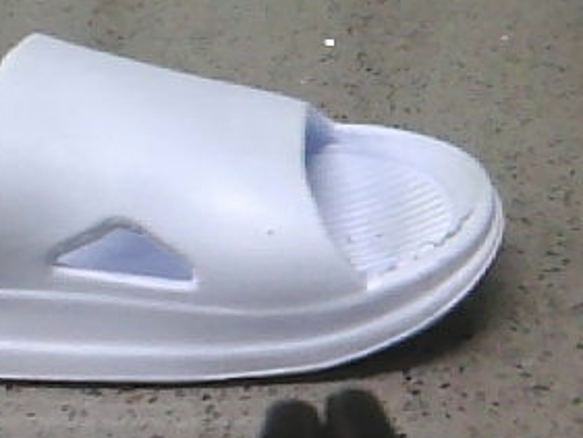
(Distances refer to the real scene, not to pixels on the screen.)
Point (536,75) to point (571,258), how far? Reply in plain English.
The segment joining point (536,75) and point (571,258) has a length of 131 millimetres.
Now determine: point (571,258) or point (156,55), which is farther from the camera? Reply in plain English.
Out of point (571,258) and point (156,55), the one further from the camera is point (156,55).
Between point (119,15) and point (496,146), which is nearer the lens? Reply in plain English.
Between point (496,146) and point (119,15), the lens is nearest to point (496,146).
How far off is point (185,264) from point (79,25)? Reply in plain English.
Point (79,25) and point (185,264) sit about 259 millimetres from each other.
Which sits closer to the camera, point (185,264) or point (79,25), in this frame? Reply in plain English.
In this photo, of point (185,264) and point (79,25), the one closer to the camera is point (185,264).
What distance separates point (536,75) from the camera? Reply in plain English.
The depth of point (536,75) is 384 millimetres.
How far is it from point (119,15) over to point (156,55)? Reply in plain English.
The Euclidean distance from point (119,15) to point (156,55) measures 57 millimetres.
